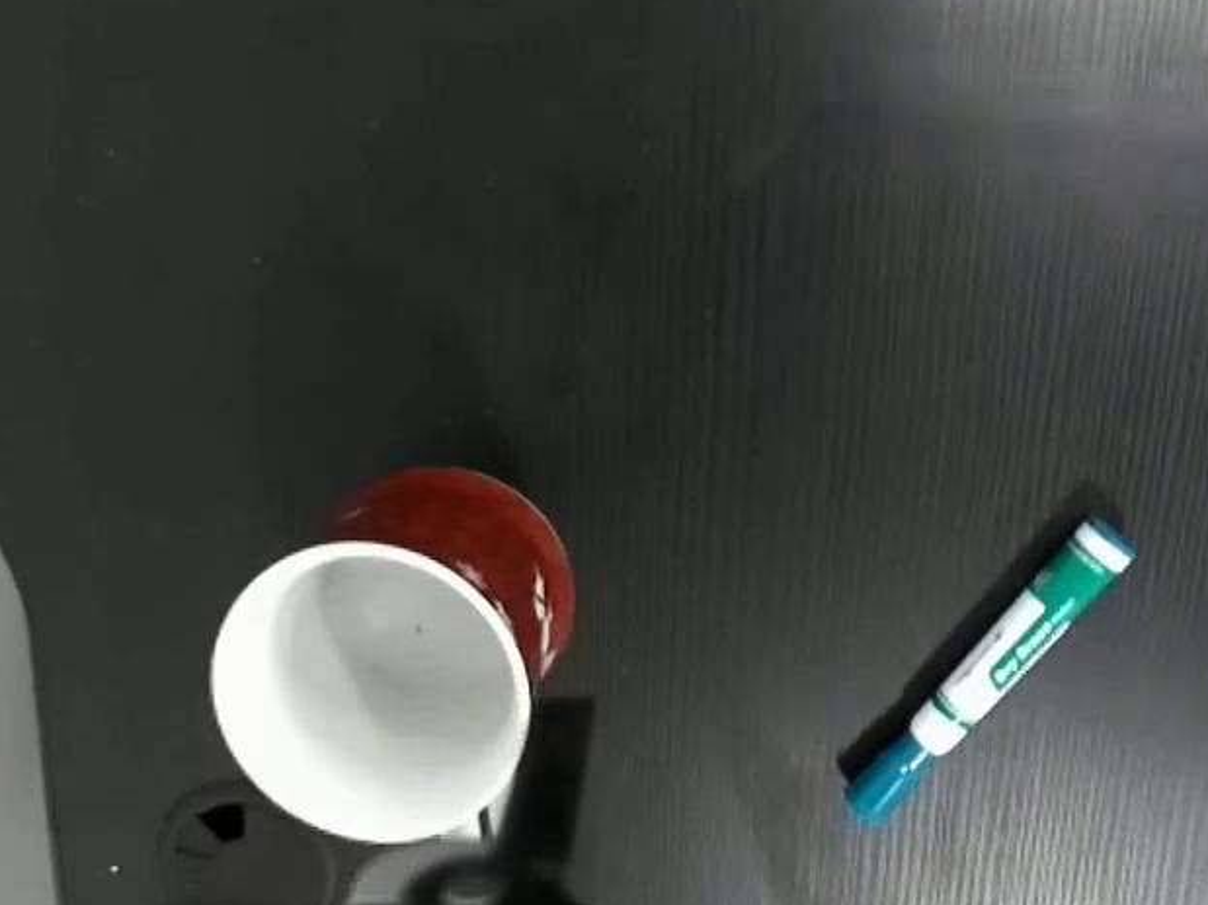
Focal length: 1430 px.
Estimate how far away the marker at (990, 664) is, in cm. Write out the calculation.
Real size ≈ 12.9 cm
Endpoints: (853, 810), (1115, 533)
Size in pixels = √((1115 - 853)² + (810 - 533)²) = 381 px
Distance from the camera = focal length × real size / size in pixels = 1430 × 12.9 / 381 = 48.4 cm
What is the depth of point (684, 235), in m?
0.450
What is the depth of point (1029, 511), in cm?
47.4
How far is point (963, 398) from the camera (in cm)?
46.2
